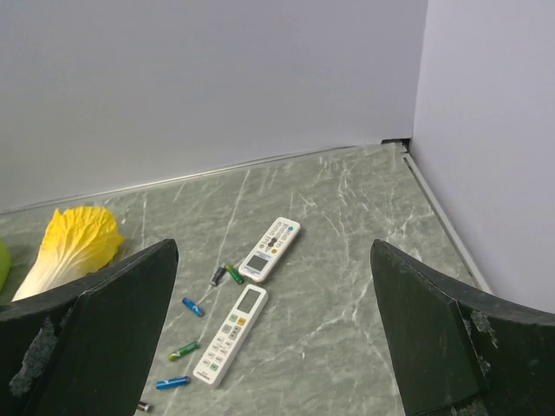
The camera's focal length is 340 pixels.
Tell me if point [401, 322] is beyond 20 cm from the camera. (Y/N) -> N
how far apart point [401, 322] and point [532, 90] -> 39.1 cm or so.
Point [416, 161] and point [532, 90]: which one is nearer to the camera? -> Point [532, 90] is nearer.
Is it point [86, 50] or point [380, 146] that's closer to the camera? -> Point [86, 50] is closer.
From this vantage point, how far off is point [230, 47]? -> Looks like 60.9 cm.
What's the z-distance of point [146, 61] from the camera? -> It's roughly 61.5 cm from the lens.
